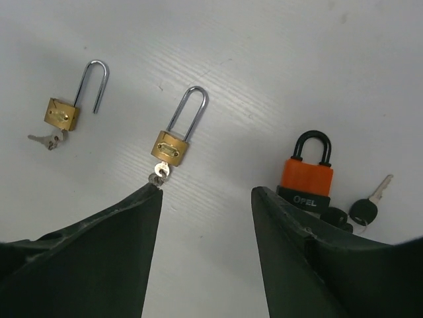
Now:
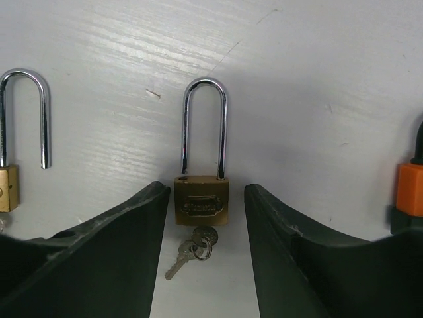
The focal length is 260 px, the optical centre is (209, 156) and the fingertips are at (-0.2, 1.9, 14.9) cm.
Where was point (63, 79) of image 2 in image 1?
[117, 71]
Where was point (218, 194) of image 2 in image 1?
[179, 148]
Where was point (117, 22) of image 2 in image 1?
[150, 48]
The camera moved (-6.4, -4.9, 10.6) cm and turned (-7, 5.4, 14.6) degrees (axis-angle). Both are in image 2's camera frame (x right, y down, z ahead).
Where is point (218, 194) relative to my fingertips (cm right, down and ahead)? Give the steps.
In image 1: (179, 148)
Lens distortion: small
Corrected for the turn = (179, 148) rotated by (7, -5.4, -14.6) degrees = (148, 127)
Shift in x = 148 - 218 = -70 px
Pixels from centre = 148 - 209 = -61 px
Depth = (focal length × move right - pixels from centre × move ahead) / shift = (260 × (-6.4) - (-61) × 10.6) / (-70) = (-1664 - (-646.6)) / (-70) = -1017.4 / (-70) = 14.5 cm
Right of the camera = (x - centre x) × depth / focal length = (218 - 209) × 14.5 / 260 = 0.5 cm
Down from the camera = (y - centre y) × depth / focal length = (194 - 156) × 14.5 / 260 = 2.1 cm
Offset = (right, down, depth) - fingertips = (0.5, 2.1, 14.5) - (-0.2, 1.9, 14.9) = (0.7, 0.2, -0.4) cm
Between the fingers? yes
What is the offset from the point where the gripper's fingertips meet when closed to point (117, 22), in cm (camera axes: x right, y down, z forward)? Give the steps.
In image 1: (150, 48)
Lens distortion: small
Corrected for the turn = (150, 48) rotated by (7, -5.4, -14.6) degrees = (87, 28)
Shift in x = 87 - 117 = -30 px
Pixels from centre = 87 - 209 = -122 px
Depth = (focal length × move right - pixels from centre × move ahead) / shift = (260 × (-6.4) - (-122) × 10.6) / (-30) = (-1664 - (-1293.2)) / (-30) = -370.8 / (-30) = 12.4 cm
Right of the camera = (x - centre x) × depth / focal length = (117 - 209) × 12.4 / 260 = -4.4 cm
Down from the camera = (y - centre y) × depth / focal length = (22 - 156) × 12.4 / 260 = -6.4 cm
Offset = (right, down, depth) - fingertips = (-4.4, -6.4, 12.4) - (-0.2, 1.9, 14.9) = (-4.2, -8.3, -2.5) cm
Between the fingers? no
